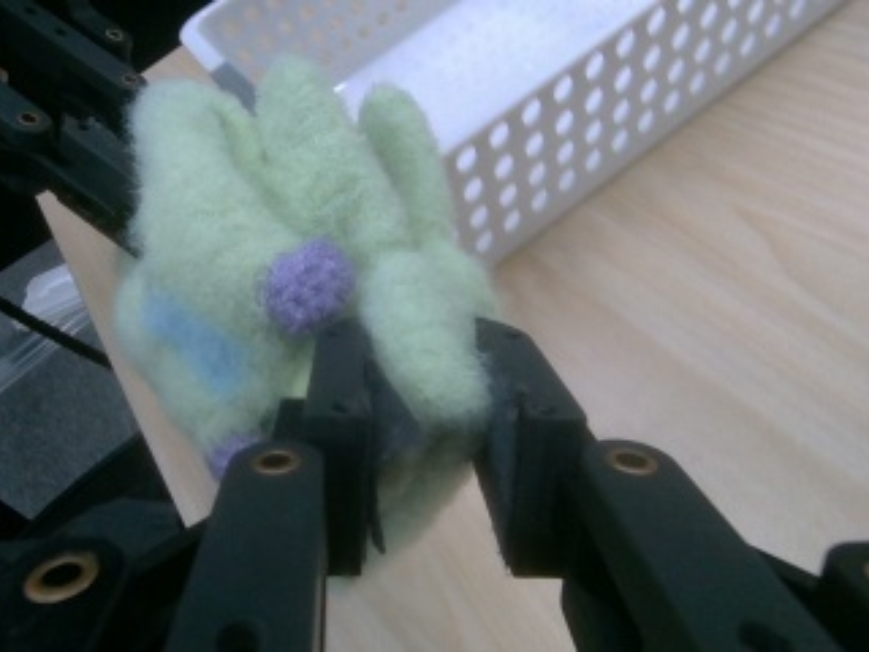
Question: Please work out how wide the small purple knitted knob near (310, 286) is. Give it in cm.
Answer: 1.4 cm.

Question: Looking at this photo, what's the depth of the small purple knitted knob near (310, 286)?
A. 2.8 cm
B. 4.9 cm
C. 8.4 cm
Answer: C

